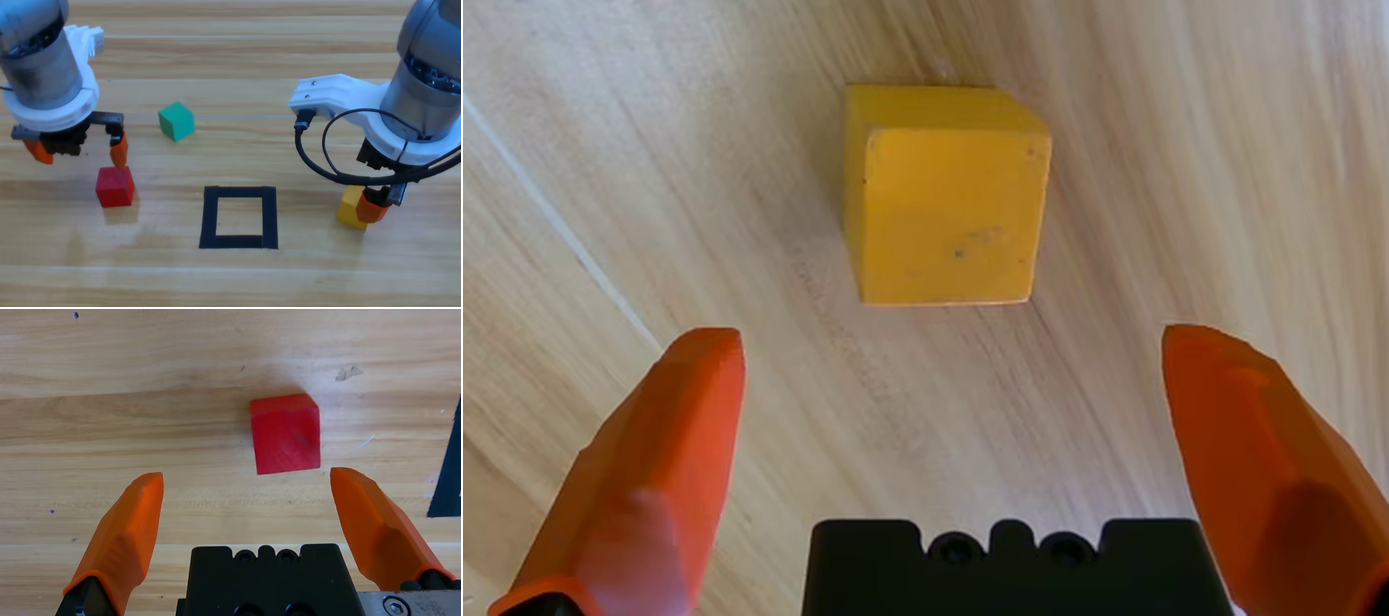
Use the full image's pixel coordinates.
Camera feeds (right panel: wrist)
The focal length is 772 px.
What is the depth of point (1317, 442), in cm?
11.0
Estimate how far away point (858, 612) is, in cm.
7.2
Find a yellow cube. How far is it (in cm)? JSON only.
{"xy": [945, 195], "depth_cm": 16.2}
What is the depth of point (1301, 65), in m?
0.20
